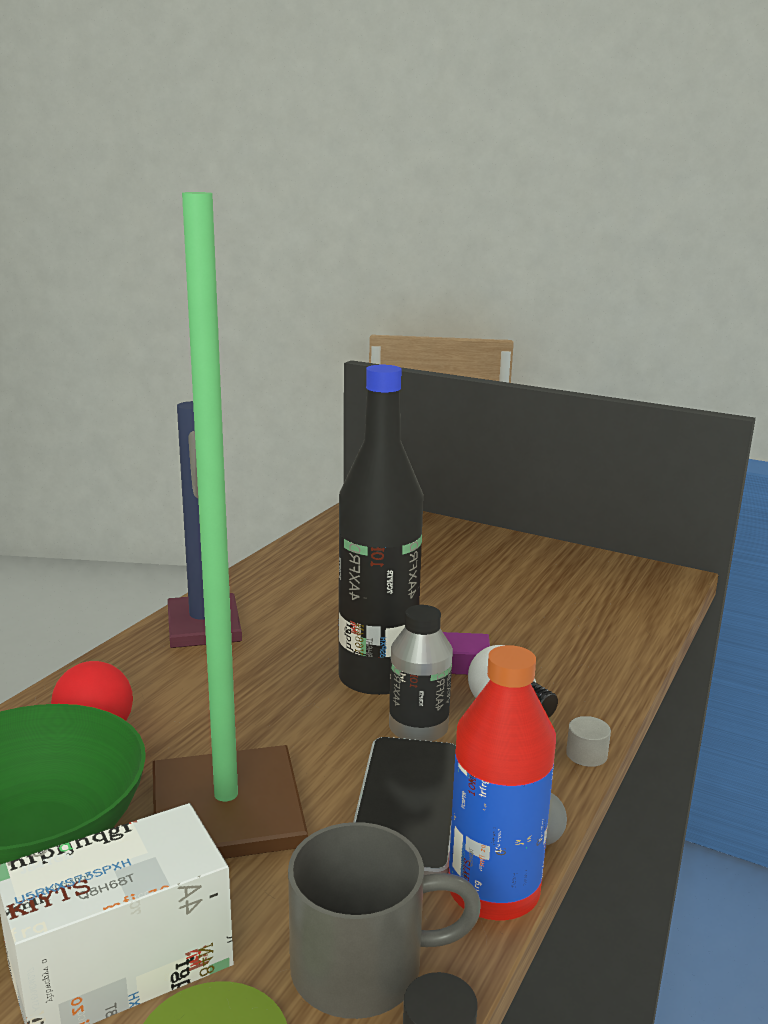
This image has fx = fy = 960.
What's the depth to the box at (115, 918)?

54.8 cm

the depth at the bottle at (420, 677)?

80.9 cm

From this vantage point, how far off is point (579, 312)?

289.5 cm

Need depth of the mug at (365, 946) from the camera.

55.2 cm

